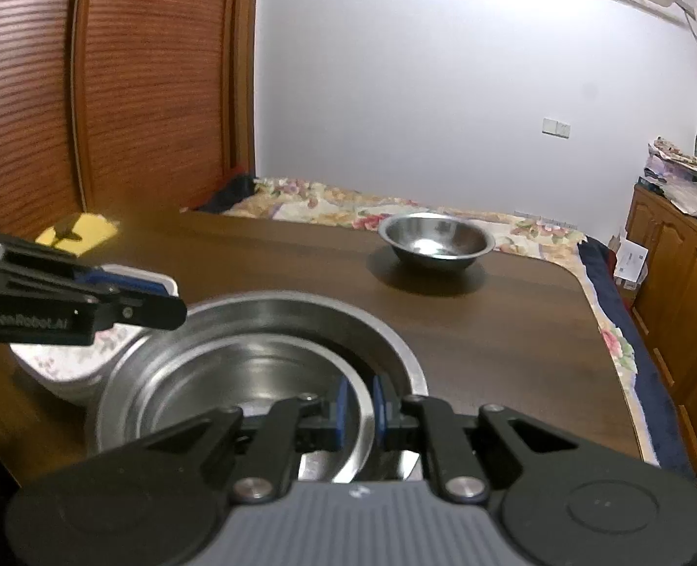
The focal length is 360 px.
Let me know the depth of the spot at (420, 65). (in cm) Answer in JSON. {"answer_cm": 181.6}
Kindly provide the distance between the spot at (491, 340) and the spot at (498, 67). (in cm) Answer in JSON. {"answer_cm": 201.9}
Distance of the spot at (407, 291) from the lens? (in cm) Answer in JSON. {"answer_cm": 36.6}
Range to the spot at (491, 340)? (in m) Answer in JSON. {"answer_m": 0.294}
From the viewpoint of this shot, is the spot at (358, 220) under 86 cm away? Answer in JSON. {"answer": false}
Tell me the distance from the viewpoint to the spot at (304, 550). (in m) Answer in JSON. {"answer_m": 0.040}
